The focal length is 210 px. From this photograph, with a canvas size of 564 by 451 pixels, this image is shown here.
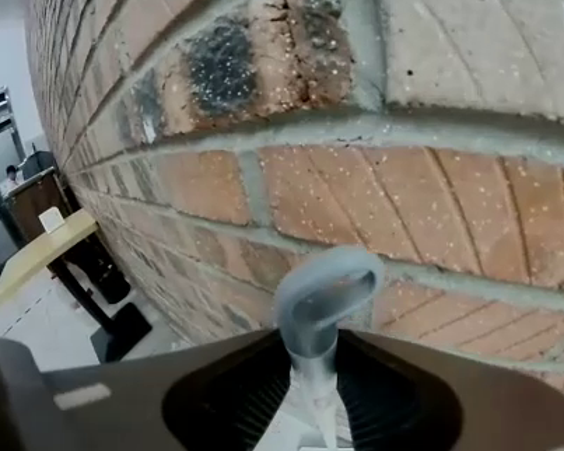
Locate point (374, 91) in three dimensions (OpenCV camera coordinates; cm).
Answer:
(2.7, -4.2, 5.5)

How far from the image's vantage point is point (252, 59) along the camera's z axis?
0.238ft

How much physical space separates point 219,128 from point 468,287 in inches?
5.46

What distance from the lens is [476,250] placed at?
58mm

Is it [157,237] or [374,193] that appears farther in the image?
[157,237]

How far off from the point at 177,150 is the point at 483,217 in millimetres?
169

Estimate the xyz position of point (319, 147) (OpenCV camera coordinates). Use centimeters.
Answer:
(1.4, -3.0, 7.7)

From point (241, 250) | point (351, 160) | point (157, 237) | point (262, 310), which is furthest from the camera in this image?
point (157, 237)

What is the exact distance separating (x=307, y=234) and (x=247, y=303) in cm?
13.4

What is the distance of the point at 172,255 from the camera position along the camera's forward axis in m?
0.272

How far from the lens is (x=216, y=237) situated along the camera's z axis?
16.6cm

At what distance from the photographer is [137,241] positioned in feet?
1.246

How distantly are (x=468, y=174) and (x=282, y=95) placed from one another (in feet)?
0.235

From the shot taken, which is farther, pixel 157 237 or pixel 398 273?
pixel 157 237

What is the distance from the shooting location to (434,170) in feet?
0.183

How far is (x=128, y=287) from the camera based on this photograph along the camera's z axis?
144.7cm

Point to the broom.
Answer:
[325, 292]

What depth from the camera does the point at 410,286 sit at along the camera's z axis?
8.4cm
